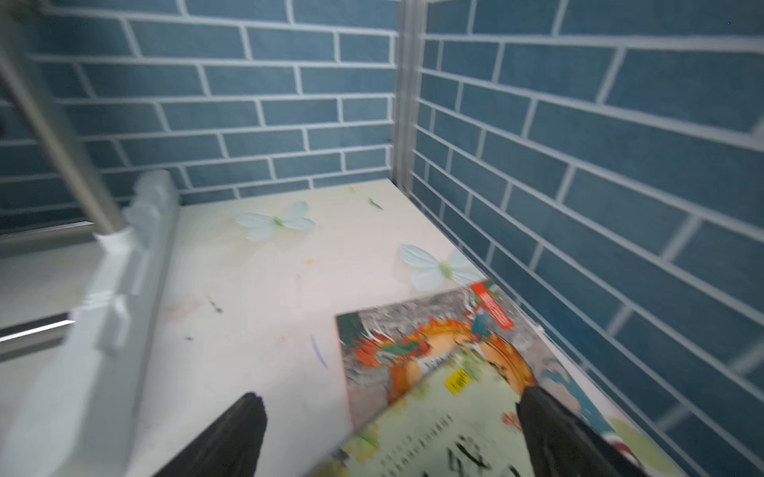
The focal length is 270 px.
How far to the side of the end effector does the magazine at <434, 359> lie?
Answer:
That's 0.041 m to the right.
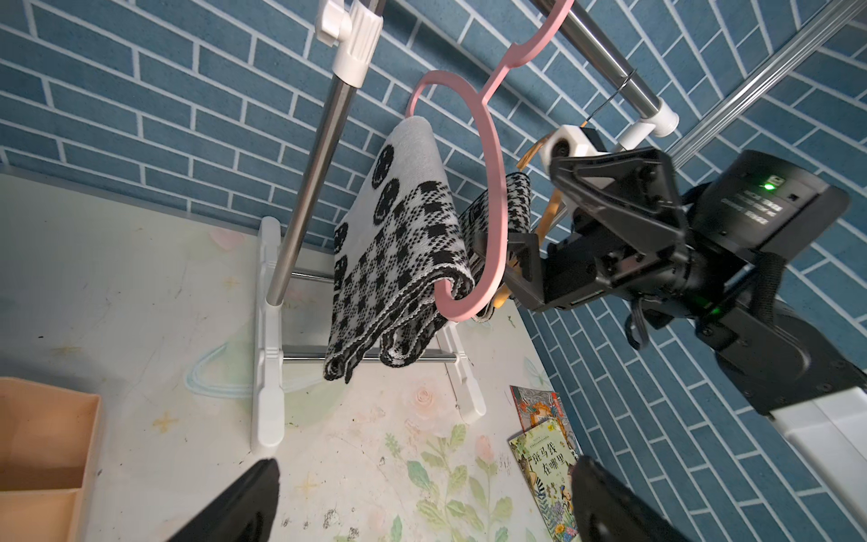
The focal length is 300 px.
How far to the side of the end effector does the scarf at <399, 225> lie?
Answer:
That's 0.028 m to the left.
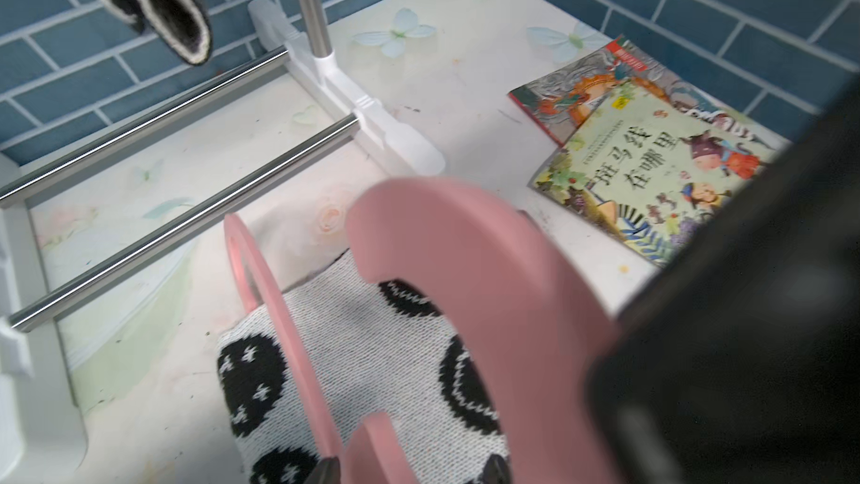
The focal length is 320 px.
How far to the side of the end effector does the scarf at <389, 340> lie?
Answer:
That's 0.014 m to the left.
